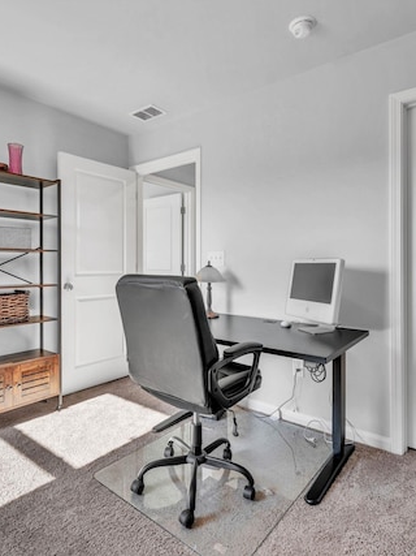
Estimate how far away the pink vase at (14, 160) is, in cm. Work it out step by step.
Opposite edges: (15, 142), (15, 174)
Actual size ≈ 22.4 cm
Apparent size = 174 - 142 = 32 px
Focal length ≈ 360 px
Depth = focal length × actual size / apparent size = 360 × 22.4 / 32 = 252.0 cm
